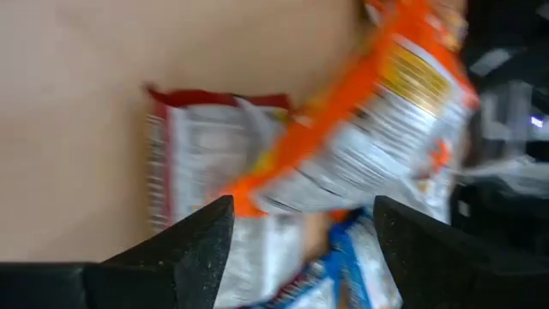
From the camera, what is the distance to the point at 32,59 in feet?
0.370

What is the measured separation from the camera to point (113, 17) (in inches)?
5.21

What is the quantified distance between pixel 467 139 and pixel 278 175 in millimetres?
687

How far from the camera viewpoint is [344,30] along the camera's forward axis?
270mm

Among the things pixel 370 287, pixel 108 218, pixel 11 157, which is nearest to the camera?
pixel 11 157

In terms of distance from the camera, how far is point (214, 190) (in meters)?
0.140

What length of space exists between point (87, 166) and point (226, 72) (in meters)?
0.096

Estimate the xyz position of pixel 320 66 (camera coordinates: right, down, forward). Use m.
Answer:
(0.039, -0.081, 0.248)

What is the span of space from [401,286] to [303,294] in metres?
0.146

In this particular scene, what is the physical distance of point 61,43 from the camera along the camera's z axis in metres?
0.119

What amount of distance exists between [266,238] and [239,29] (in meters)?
0.136

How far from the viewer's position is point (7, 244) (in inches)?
4.39

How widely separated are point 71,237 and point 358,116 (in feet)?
0.467

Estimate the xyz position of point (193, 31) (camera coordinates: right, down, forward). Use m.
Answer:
(-0.049, -0.074, 0.161)

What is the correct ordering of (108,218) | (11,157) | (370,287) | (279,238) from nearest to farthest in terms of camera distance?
(11,157) < (108,218) < (279,238) < (370,287)

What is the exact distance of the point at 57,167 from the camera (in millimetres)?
121

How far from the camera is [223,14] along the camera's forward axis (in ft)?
0.573

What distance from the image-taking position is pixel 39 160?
0.382 feet

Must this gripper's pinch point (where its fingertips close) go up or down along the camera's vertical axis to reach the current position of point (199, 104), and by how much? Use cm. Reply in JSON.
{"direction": "up", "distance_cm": 4.6}

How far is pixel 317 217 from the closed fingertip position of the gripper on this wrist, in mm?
159

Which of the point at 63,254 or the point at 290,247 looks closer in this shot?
the point at 63,254

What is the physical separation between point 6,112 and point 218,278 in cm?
10.7

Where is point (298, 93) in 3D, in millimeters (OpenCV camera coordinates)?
(17, -52, 230)

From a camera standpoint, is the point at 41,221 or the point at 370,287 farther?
the point at 370,287

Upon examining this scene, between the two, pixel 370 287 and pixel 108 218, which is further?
pixel 370 287

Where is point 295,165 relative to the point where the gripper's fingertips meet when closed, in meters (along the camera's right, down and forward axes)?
(-0.001, -0.015, 0.023)

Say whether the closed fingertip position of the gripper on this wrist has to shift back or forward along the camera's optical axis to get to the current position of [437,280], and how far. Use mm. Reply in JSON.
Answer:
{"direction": "back", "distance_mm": 40}
